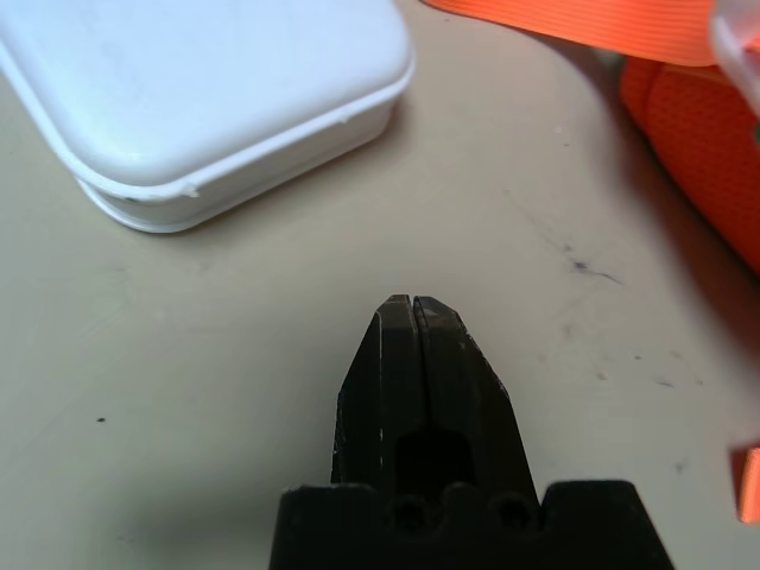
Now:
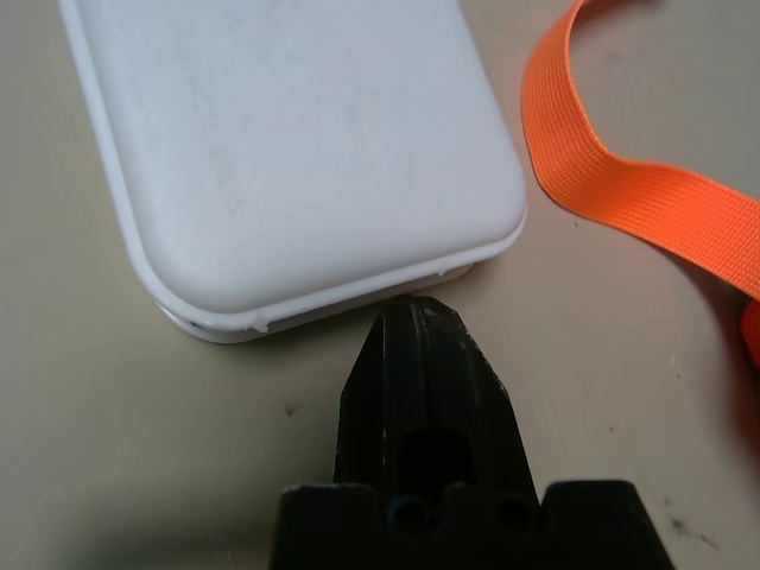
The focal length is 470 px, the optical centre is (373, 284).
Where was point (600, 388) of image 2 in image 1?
[489, 158]
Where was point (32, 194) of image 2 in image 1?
out of view
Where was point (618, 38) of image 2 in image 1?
out of view
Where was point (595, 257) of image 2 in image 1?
[467, 46]
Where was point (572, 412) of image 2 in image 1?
[465, 180]
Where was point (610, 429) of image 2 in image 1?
[504, 191]
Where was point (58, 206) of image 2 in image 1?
out of view
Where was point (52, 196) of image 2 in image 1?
out of view
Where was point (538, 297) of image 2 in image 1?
[415, 85]
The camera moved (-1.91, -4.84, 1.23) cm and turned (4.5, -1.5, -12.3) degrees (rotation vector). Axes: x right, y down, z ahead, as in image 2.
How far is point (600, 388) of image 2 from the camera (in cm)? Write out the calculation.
In image 1: (489, 158)
Lens distortion: small
With the camera's turn undone = (489, 158) rotated by (-4.5, 1.5, 12.3) degrees = (520, 224)
Disparity in y = 224 - 388 = -164 px
Pixels from centre = 224 - 284 = -60 px
Depth = (focal length · move down - pixels from centre · move ahead) / disparity = (470 · (-4.84) - (-60) · 1.23) / (-164) = (-2274.8 - (-73.8)) / (-164) = -2201 / (-164) = 13.4 cm
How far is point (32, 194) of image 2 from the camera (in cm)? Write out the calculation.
In image 1: out of view, so can't triangulate
Depth by eye ≈ 9.7 cm
